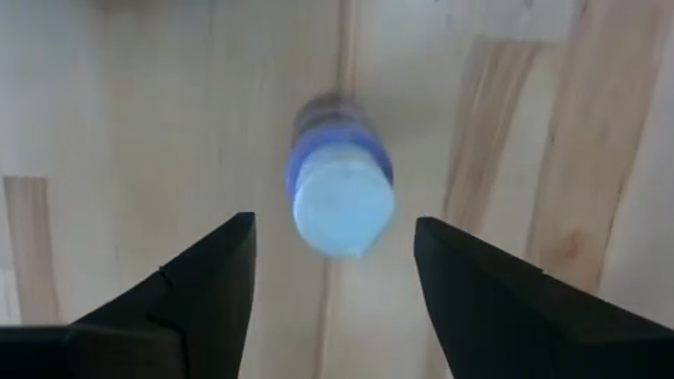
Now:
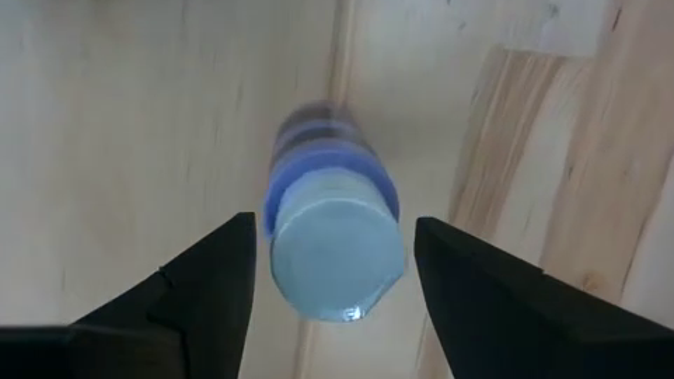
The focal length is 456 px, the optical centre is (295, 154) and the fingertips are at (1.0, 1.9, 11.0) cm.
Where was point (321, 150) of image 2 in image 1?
[331, 130]
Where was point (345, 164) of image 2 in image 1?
[350, 141]
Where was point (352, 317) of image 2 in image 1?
[358, 254]
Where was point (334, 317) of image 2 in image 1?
[347, 253]
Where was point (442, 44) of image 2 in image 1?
[432, 36]
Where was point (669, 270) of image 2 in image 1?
[647, 227]
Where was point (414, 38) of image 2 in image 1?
[408, 32]
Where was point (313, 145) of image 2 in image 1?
[324, 127]
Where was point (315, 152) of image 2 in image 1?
[326, 132]
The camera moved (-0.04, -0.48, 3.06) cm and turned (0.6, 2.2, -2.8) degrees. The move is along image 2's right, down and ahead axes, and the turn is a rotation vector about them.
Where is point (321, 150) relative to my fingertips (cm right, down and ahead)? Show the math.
Same point in image 1: (331, 130)
Lens distortion: small
With the camera's turn undone = (331, 130) rotated by (-0.6, -2.2, 2.8) degrees = (314, 136)
Parallax in y = 136 − 150 = -14 px
Pixels from centre = 136 − 154 = -18 px
Depth = (focal length × move down − pixels from centre × move ahead) ÷ parallax = (456 × (-0.48) − (-18) × 3.06) ÷ (-14) = (-218.88 − (-55.08)) ÷ (-14) = -163.8 ÷ (-14) = 11.7 cm
Right of the camera = (x − centre x) × depth ÷ focal length = (321 − 295) × 11.7 ÷ 456 = 0.7 cm
Down from the camera = (y − centre y) × depth ÷ focal length = (150 − 154) × 11.7 ÷ 456 = -0.1 cm
From the fingertips = (right, down, depth) − fingertips = (0.7, -0.1, 11.7) − (1.0, 1.9, 11.0) = (-0.3, -2.0, 0.7) cm
If I closed now, would that point be between the fingertips? maybe
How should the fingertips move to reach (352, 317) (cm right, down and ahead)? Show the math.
Same point in image 1: (358, 254)
Lens distortion: small
With the camera's turn undone = (358, 254) rotated by (-0.6, -2.2, 2.8) degrees = (335, 261)
Parallax in y = 261 − 317 = -56 px
Pixels from centre = 261 − 154 = 107 px
Depth = (focal length × move down − pixels from centre × move ahead) ÷ parallax = (456 × (-0.48) − 107 × 3.06) ÷ (-56) = (-218.88 − 327.42) ÷ (-56) = -546.3 ÷ (-56) = 9.8 cm
Right of the camera = (x − centre x) × depth ÷ focal length = (352 − 295) × 9.8 ÷ 456 = 1.2 cm
Down from the camera = (y − centre y) × depth ÷ focal length = (317 − 154) × 9.8 ÷ 456 = 3.5 cm
From the fingertips = (right, down, depth) − fingertips = (1.2, 3.5, 9.8) − (1.0, 1.9, 11.0) = (0.2, 1.6, -1.2) cm
If I closed now, would that point be between the fingertips? maybe
